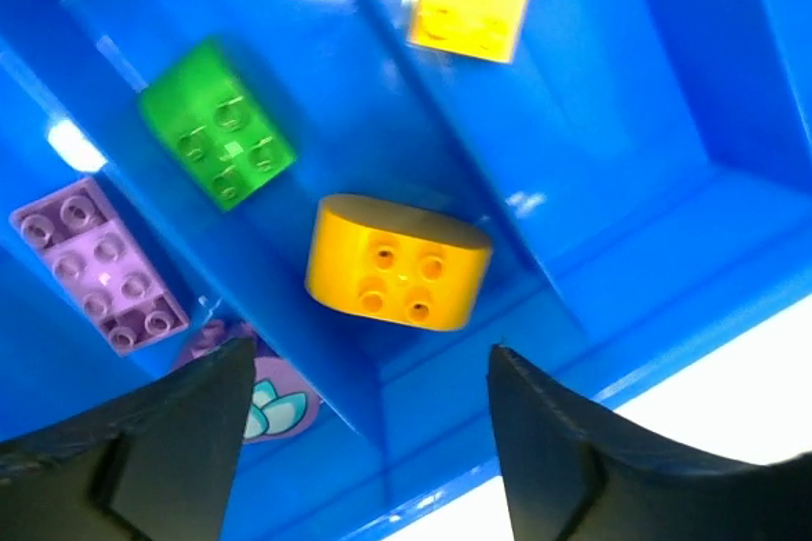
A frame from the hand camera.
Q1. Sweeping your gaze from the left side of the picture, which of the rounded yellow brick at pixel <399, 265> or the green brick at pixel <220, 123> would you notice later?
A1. the rounded yellow brick

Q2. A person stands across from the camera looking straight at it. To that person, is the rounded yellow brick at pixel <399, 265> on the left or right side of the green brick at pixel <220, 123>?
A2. left

